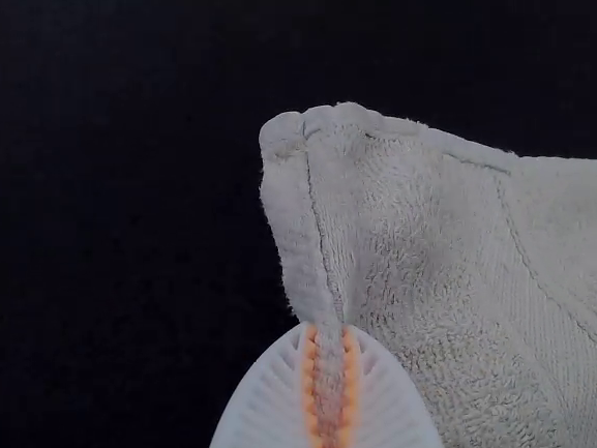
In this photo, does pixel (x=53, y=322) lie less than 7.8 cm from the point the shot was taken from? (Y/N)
N
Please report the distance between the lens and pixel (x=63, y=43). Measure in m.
I'd say 0.299 m.
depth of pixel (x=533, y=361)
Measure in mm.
Roughly 157 mm from the viewpoint.
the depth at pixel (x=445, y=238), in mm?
182 mm from the camera.
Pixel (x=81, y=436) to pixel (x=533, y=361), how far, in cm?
My estimate is 14.6 cm.
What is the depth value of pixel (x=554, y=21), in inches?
Roughly 11.2 in.
